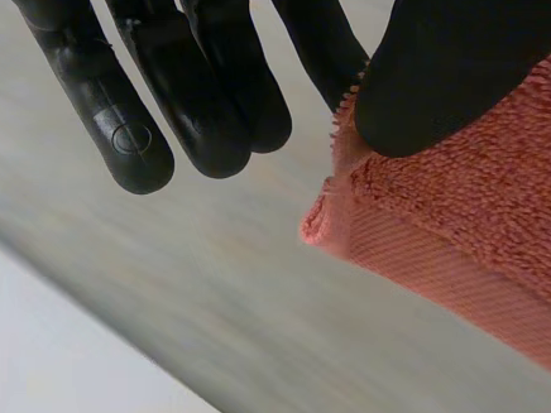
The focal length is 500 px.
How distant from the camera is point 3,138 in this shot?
2.054ft

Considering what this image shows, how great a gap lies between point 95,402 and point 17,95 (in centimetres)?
38.4

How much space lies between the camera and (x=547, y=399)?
530 mm

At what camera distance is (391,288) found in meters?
0.550

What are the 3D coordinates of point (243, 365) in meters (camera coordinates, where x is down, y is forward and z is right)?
(0.187, 0.593, -0.038)

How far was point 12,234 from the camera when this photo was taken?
63.7 centimetres

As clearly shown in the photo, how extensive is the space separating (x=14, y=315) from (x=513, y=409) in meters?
0.575

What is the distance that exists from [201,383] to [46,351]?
0.184m

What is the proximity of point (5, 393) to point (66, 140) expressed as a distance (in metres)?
0.297

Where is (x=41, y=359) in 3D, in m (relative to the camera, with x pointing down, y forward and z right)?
(0.175, 0.572, -0.269)

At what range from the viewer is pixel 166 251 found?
0.597 metres

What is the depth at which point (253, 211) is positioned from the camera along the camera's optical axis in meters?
0.570

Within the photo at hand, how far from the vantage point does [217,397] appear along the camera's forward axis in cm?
60.3

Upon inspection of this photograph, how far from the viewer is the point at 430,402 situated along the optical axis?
554 millimetres

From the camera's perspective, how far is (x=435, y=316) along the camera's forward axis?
21.37 inches

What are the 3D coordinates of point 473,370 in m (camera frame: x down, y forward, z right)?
(0.176, 0.542, 0.212)

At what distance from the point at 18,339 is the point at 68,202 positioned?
0.553 feet

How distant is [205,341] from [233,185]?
0.627 feet
